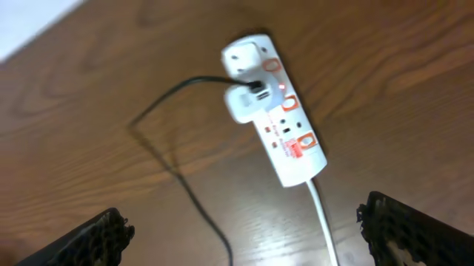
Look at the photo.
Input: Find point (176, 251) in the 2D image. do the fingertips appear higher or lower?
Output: The fingertips are higher in the 2D image.
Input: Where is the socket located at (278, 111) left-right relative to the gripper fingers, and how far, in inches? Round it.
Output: 2 inches right or so.
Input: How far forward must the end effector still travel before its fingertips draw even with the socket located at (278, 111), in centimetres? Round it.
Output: About 23 centimetres.
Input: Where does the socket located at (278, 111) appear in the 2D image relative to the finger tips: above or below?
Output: The socket located at (278, 111) appears above the finger tips in the 2D image.
